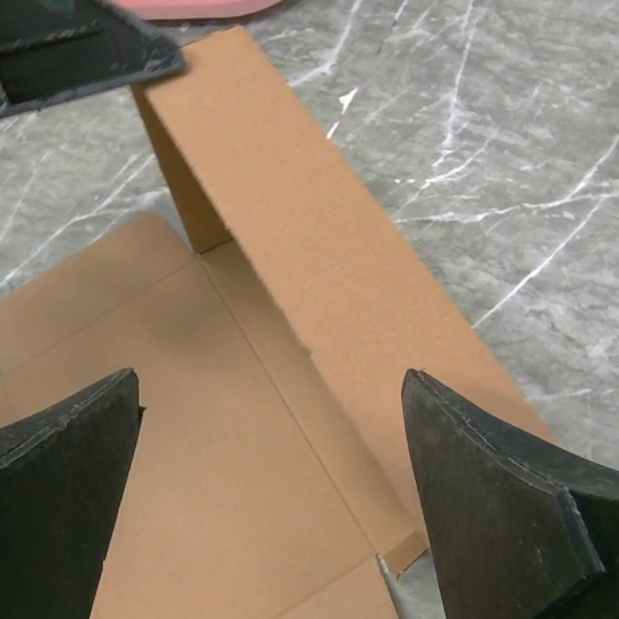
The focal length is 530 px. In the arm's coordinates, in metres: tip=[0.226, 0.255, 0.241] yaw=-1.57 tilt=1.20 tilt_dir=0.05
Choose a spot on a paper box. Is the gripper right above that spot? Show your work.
Paper box: at (270, 341)
Going straight down, the gripper lands at: (327, 447)
Offset right in the picture: about -0.040 m
Offset up in the picture: about 0.077 m
Picture right, in the arm's axes = (cos(yaw), sin(yaw)) = (cos(-1.57), sin(-1.57)) = (0.001, -1.000)
Picture up, in the arm's axes = (-sin(yaw), cos(yaw)) = (1.000, 0.001)
Move = offset right * picture right + offset up * picture up = -0.040 * (0.001, -1.000) + 0.077 * (1.000, 0.001) = (0.077, 0.040) m
New position = tip + move = (0.226, 0.255) + (0.077, 0.040) = (0.303, 0.295) m
Length of the move = sqrt(0.077^2 + 0.040^2) = 0.087 m
Lined up (within 0.02 m)? 0.087 >= 0.02, so no
